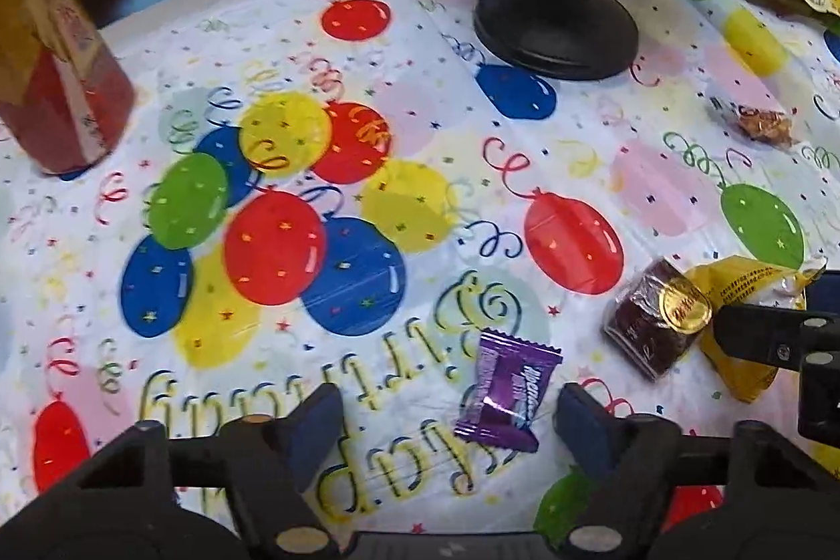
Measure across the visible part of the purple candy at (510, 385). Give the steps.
Real span ≈ 3.9 cm
Opposite edges: (493, 447), (523, 340)
Span in the image = √((523 - 493)² + (447 - 340)²) = 111 px
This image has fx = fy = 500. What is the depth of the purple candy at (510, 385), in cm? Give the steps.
Depth = focal length × real span / span in the image = 500 × 3.9 / 111 = 17.6 cm
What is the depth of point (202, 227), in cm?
19.9
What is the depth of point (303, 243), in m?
0.197
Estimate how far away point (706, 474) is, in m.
0.084
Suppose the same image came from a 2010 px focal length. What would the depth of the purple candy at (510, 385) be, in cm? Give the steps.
Depth = focal length × real span / span in the image = 2010 × 3.9 / 111 = 70.6 cm
